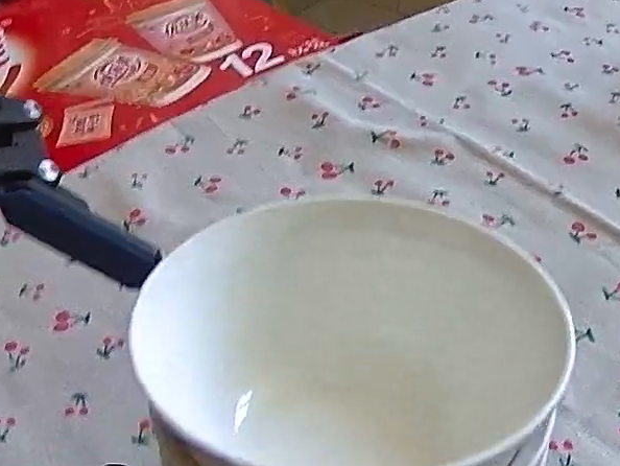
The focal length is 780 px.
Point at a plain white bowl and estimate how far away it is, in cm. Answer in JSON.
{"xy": [355, 366], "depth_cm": 22.8}
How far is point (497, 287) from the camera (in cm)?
22.0
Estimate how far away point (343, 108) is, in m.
0.432
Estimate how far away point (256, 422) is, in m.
0.215
